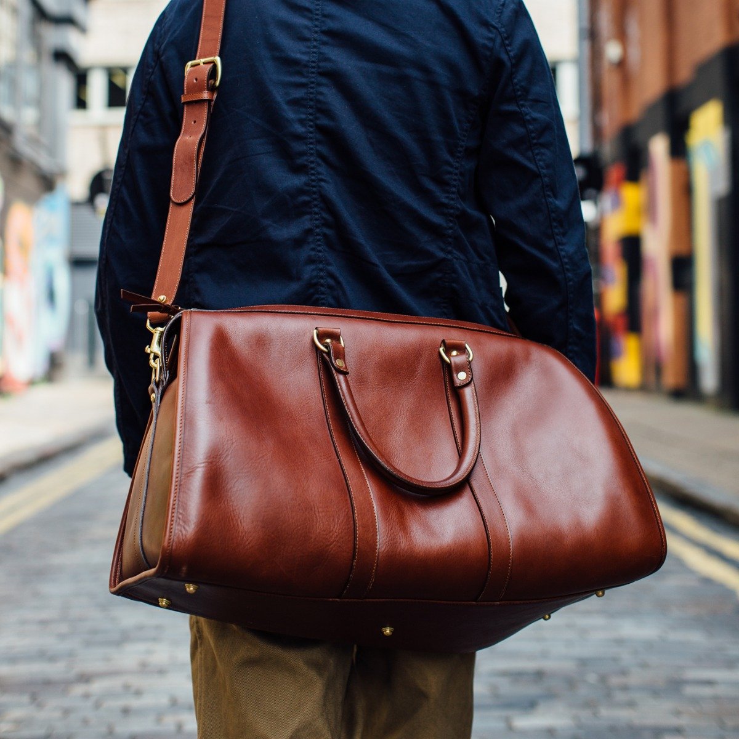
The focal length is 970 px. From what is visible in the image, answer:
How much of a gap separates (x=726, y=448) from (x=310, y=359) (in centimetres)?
866

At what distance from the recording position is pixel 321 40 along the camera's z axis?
4.75ft

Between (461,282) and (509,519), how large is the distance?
0.39 meters

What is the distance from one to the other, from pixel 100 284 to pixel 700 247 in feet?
46.5

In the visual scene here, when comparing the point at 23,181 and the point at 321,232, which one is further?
the point at 23,181

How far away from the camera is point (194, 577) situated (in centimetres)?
116

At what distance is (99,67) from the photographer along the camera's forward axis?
29.8 meters

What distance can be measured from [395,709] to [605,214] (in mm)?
20084

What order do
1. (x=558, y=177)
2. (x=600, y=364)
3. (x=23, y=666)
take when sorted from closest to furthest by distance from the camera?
(x=558, y=177)
(x=23, y=666)
(x=600, y=364)

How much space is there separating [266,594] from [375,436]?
25cm

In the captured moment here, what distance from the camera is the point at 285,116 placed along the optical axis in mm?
1433

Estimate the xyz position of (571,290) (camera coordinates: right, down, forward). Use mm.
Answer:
(332, -130, 1596)

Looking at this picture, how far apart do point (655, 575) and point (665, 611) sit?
66cm

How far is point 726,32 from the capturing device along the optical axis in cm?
1323

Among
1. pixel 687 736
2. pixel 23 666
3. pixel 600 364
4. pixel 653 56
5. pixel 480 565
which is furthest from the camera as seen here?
pixel 600 364

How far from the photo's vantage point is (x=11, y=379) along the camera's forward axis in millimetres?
16797

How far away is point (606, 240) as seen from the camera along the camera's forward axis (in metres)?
20.7

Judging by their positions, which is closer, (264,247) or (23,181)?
(264,247)

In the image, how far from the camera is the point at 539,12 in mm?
29031

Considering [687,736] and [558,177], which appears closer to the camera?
[558,177]

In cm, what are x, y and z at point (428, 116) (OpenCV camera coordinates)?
(9, -38, 147)

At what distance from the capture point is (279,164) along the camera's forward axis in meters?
1.45

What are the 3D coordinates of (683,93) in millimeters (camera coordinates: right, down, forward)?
(5025, -4414, 15508)
